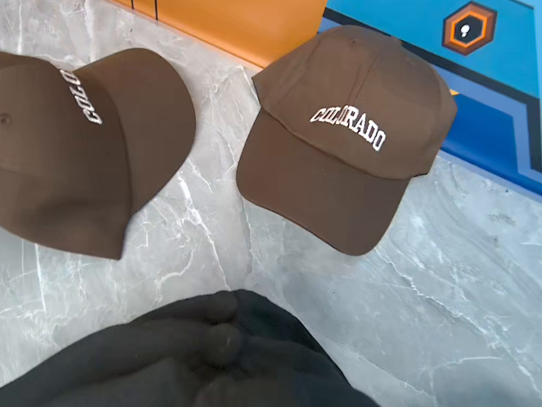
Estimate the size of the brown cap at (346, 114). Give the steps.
Physical span: about 18.6 cm
Edge pixels: (288, 219), (390, 37)
Span in pixels = sqrt((390 - 288)^2 + (219 - 37)^2) = 209 px
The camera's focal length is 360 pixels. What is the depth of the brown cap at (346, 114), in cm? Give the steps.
Distance = focal length * physical span / span in pixels = 360 * 18.6 / 209 = 32.0 cm
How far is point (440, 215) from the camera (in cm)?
37.4
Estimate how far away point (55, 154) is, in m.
0.249
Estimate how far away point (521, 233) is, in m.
0.381
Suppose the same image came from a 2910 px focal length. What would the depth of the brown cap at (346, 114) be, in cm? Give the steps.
Distance = focal length * physical span / span in pixels = 2910 * 18.6 / 209 = 259.0 cm
